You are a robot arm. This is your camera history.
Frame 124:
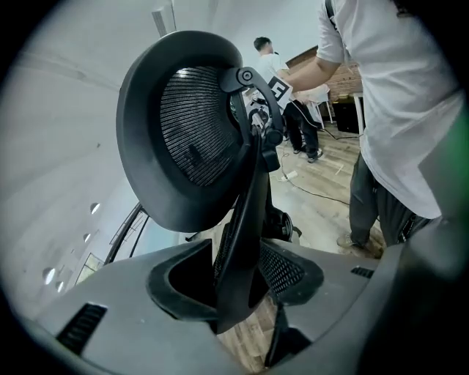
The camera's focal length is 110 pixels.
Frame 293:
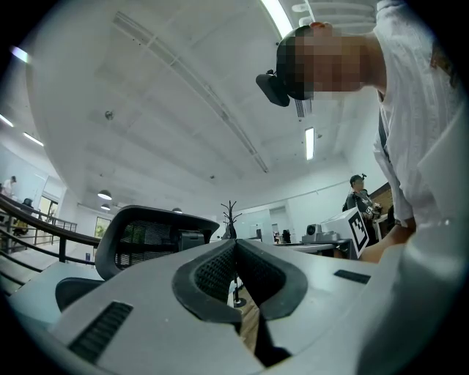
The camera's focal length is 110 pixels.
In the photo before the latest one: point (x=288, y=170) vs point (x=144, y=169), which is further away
point (x=288, y=170)

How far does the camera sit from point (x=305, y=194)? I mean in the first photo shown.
1.25 meters

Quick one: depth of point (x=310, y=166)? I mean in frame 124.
1.47 meters

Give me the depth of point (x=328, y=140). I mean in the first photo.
1.53 meters

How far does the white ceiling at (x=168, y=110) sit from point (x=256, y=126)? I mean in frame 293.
2.27 meters

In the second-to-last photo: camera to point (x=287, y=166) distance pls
1.84 meters

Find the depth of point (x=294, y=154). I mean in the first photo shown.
1.93 meters

